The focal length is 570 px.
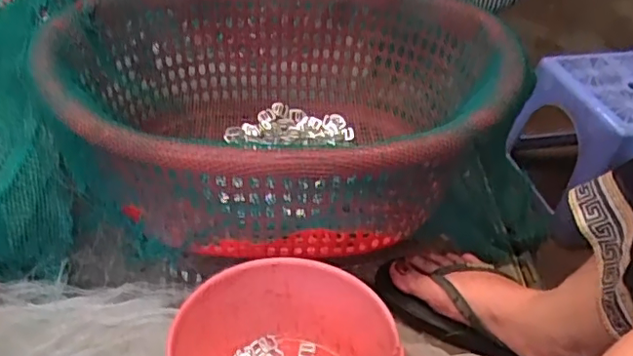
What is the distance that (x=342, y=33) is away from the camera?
33.02 inches

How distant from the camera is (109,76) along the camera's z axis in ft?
2.395

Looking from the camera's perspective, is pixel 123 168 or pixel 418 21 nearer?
pixel 123 168

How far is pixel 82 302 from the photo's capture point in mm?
575

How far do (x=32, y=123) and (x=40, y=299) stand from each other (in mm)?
190

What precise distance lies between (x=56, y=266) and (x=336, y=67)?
0.496 meters

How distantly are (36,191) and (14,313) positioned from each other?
0.126 metres

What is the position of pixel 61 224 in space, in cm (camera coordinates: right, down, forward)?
(-25.9, 4.8, 57.0)

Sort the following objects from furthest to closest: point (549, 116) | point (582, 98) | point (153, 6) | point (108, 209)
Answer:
point (549, 116) → point (582, 98) → point (153, 6) → point (108, 209)

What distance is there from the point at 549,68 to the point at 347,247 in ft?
1.608

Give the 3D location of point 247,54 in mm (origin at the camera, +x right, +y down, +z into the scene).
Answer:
(-118, -209, 963)

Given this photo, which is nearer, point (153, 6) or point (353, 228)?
point (353, 228)

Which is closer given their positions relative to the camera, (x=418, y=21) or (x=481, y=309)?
(x=481, y=309)

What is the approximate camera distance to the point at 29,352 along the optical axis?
1.795 ft

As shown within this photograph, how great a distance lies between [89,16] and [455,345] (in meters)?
0.544

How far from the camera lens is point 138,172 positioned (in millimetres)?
548

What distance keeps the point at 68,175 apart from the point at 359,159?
0.303 meters

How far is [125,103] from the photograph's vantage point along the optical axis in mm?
777

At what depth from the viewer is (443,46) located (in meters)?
0.774

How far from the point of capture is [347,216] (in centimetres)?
58.9

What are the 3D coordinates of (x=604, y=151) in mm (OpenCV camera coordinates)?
(408, -37, 833)

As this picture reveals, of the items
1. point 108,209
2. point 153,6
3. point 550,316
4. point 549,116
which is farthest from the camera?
point 549,116

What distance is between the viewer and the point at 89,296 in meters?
0.577
